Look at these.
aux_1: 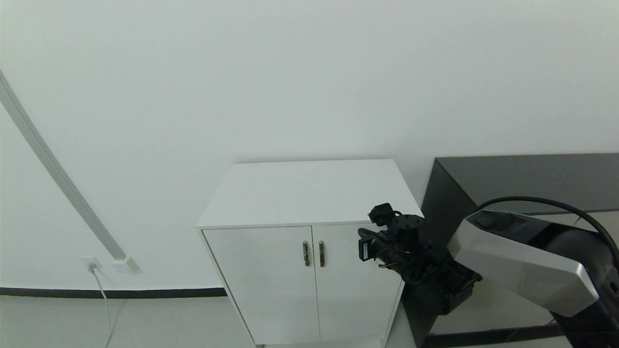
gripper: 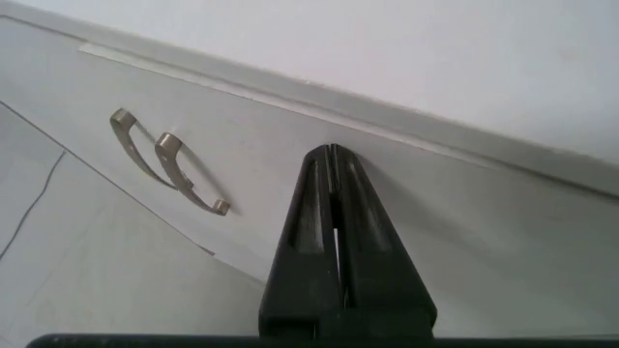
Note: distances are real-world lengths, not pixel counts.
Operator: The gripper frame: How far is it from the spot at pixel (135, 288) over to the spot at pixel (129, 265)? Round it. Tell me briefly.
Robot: Roughly 3 in in a straight line.
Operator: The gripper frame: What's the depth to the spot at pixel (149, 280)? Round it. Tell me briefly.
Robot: 39 in or so.
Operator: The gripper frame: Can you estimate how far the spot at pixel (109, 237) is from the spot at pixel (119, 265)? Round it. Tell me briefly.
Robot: Straight line: 5 in.
